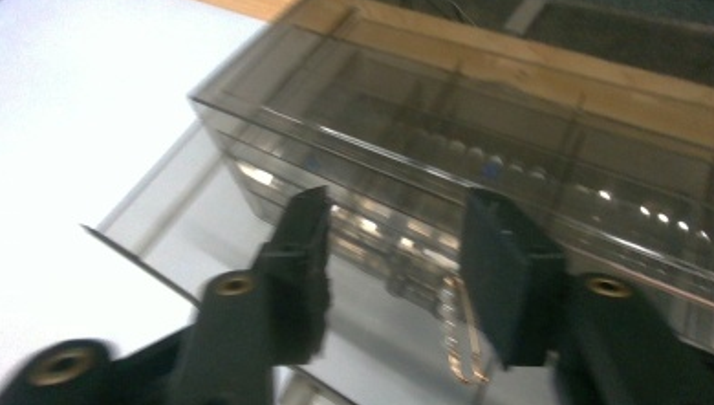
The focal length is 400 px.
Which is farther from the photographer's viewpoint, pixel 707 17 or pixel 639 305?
pixel 707 17

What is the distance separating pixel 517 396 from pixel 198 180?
23.8 cm

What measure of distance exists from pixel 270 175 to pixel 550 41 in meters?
0.160

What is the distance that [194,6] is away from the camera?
408 mm

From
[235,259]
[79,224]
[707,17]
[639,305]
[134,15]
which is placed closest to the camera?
[639,305]

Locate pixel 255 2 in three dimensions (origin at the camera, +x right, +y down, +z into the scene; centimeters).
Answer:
(-11.1, -21.9, 43.2)

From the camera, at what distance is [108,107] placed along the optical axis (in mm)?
335

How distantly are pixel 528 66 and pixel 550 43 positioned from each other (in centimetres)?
1.7

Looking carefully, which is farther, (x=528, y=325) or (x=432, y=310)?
(x=432, y=310)

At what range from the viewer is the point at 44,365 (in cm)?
5.6

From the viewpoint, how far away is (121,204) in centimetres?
27.9

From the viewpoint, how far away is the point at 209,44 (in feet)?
1.212

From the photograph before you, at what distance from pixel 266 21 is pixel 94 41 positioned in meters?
0.174

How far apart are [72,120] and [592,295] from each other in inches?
15.48

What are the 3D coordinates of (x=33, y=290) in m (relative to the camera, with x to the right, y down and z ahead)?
(-0.203, 0.055, 0.248)

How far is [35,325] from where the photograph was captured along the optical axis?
0.235 metres

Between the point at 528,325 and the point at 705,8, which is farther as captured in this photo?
the point at 705,8

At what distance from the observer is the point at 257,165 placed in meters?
0.197

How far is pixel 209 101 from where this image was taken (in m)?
0.173

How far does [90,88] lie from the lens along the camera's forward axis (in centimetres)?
35.0

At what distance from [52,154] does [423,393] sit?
0.325 meters

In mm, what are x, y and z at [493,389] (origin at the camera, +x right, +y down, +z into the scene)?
(67, 92, 195)

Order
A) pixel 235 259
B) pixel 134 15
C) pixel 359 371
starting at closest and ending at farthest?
pixel 359 371
pixel 235 259
pixel 134 15
